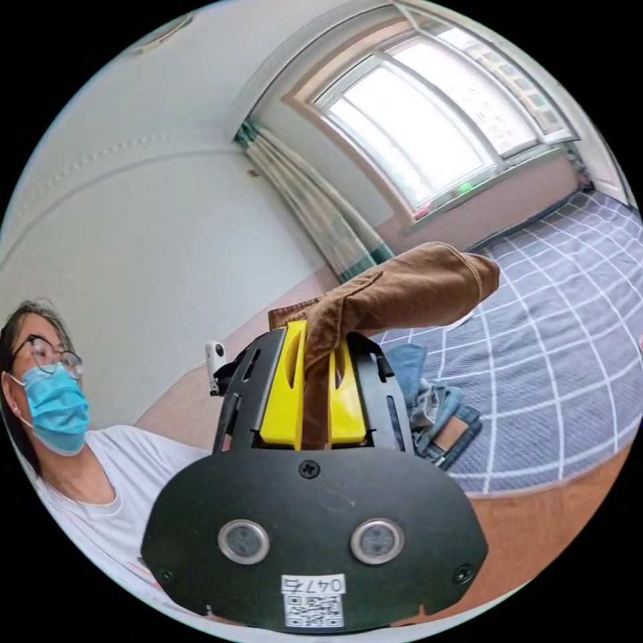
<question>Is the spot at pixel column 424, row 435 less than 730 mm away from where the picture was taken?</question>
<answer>Yep.</answer>
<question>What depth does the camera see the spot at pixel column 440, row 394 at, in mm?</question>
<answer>437 mm.</answer>
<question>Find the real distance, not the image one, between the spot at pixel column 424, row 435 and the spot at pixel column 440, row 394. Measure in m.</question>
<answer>0.128 m.</answer>
